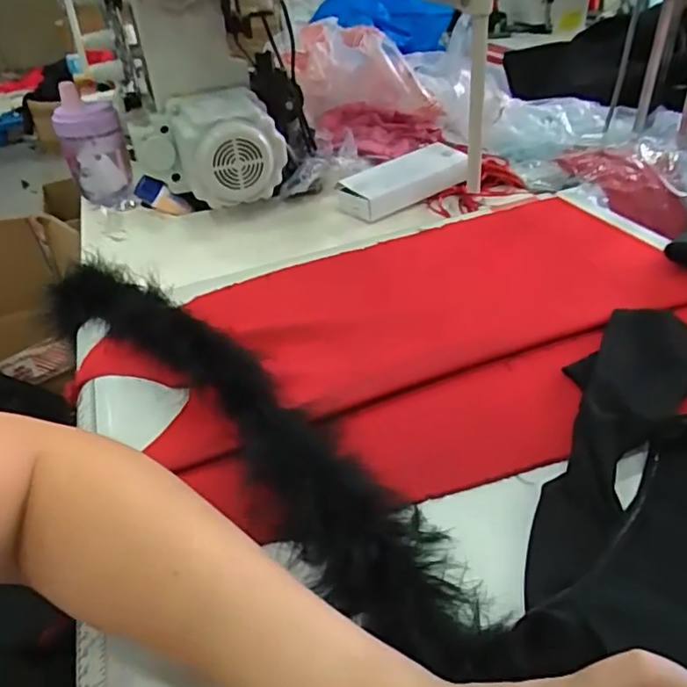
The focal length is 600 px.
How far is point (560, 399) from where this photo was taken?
436 millimetres

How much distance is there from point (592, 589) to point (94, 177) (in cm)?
83.1

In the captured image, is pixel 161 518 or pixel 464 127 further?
pixel 464 127

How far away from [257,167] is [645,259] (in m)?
0.425

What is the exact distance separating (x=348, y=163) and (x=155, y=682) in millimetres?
661

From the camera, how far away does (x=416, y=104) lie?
2.907 ft

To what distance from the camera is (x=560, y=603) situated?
10.62 inches

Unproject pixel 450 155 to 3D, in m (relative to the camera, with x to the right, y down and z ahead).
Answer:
(0.137, -0.243, 0.766)

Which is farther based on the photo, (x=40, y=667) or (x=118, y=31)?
(x=118, y=31)

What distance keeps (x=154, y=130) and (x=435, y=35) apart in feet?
2.719

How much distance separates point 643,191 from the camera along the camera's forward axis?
736 millimetres

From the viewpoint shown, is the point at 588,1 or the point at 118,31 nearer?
the point at 118,31

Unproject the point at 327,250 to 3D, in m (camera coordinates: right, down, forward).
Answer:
(-0.017, -0.097, 0.625)

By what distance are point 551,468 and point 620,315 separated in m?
0.156

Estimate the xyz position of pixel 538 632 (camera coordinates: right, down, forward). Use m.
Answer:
(0.085, 0.125, 0.257)

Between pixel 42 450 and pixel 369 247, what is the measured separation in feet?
1.343

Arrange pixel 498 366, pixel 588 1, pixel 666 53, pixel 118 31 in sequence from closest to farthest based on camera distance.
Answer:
pixel 498 366
pixel 118 31
pixel 666 53
pixel 588 1

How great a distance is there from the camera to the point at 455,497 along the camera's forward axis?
349 millimetres

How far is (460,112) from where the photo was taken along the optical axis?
0.874 metres

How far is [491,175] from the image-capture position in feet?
2.527

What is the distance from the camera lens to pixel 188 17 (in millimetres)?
727

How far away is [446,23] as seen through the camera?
1.262 meters

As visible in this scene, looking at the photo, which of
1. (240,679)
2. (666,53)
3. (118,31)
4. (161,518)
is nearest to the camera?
(240,679)
